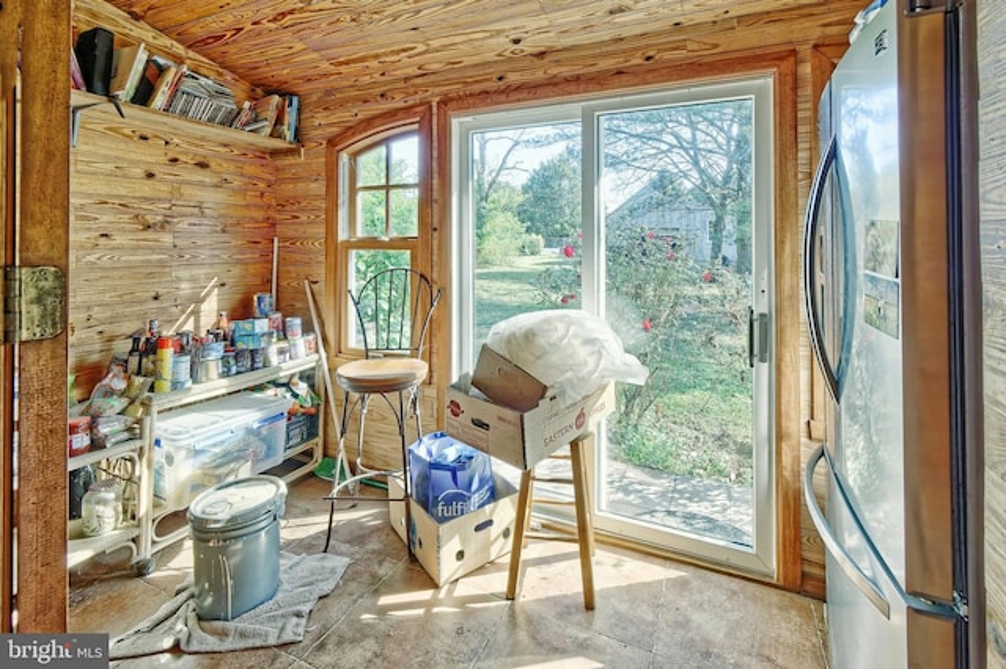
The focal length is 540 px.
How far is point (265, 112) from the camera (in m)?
2.945
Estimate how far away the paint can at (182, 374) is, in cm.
237.5
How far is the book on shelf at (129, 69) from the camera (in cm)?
227.7
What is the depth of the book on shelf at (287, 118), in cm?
301.0
